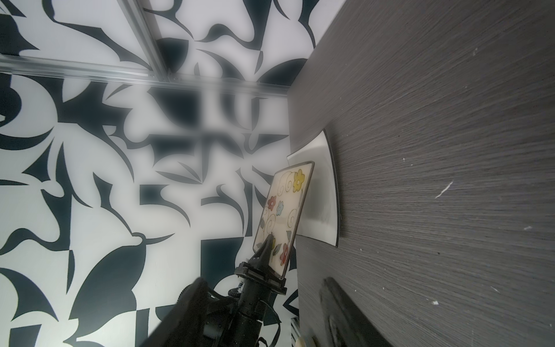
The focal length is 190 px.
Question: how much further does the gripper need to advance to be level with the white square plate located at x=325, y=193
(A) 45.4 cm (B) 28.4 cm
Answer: (B)

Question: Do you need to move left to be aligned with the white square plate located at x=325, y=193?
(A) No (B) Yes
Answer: (A)

